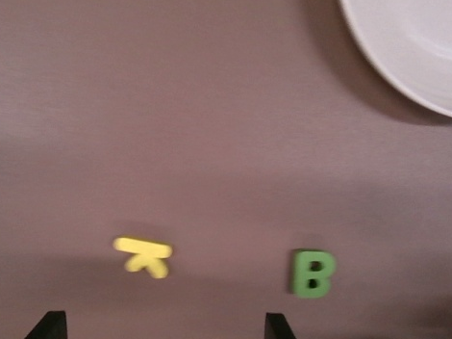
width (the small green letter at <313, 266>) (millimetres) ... 25
